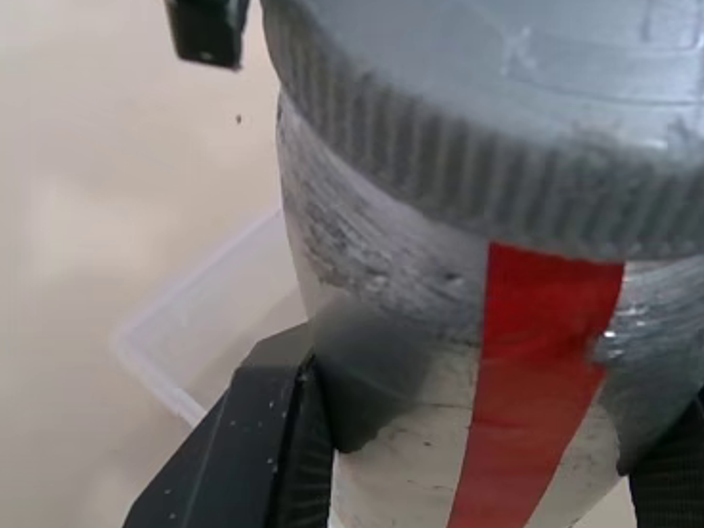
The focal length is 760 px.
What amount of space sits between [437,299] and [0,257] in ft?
0.789

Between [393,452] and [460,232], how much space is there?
33 mm

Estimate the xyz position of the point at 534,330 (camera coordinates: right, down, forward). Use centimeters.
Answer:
(1.4, 0.5, 5.5)

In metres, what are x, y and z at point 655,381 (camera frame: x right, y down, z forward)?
(0.025, 0.010, 0.061)

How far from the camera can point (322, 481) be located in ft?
0.260

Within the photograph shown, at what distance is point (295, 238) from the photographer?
0.067 m

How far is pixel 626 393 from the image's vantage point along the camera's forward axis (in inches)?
2.41

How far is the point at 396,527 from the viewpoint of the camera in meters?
0.093

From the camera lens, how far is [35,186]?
0.922 ft

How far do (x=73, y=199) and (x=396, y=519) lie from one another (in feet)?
0.719

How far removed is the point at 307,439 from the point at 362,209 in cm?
2.7

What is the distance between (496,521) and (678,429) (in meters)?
0.023

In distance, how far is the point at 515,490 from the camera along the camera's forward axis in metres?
0.075

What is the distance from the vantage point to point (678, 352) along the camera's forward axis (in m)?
0.058

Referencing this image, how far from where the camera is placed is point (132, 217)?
0.888ft

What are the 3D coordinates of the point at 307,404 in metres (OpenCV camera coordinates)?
(-0.004, 0.014, 0.075)

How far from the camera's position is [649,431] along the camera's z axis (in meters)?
0.071

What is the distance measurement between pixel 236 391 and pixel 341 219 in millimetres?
26
